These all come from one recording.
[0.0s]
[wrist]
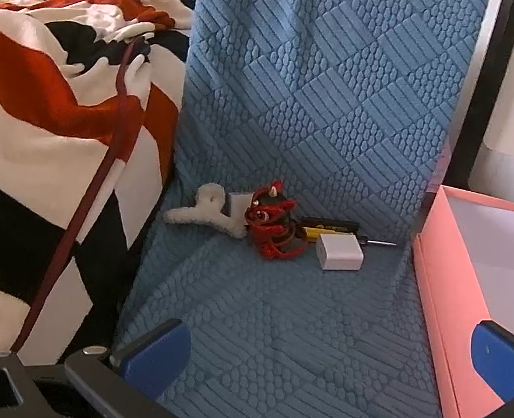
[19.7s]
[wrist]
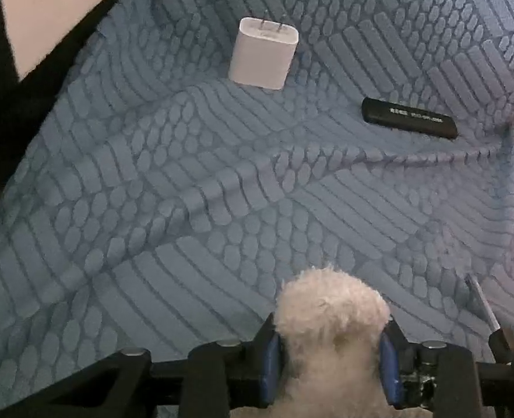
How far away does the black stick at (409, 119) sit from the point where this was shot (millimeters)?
316 mm
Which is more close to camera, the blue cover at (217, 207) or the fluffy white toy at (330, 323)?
the fluffy white toy
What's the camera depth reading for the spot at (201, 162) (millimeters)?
243 mm
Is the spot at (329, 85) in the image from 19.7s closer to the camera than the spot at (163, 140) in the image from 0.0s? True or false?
true
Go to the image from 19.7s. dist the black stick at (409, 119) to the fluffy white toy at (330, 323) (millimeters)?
242 mm
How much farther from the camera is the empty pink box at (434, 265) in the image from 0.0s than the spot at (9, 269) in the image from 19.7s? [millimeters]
339 mm
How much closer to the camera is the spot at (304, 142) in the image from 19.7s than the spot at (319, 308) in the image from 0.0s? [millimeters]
235 mm
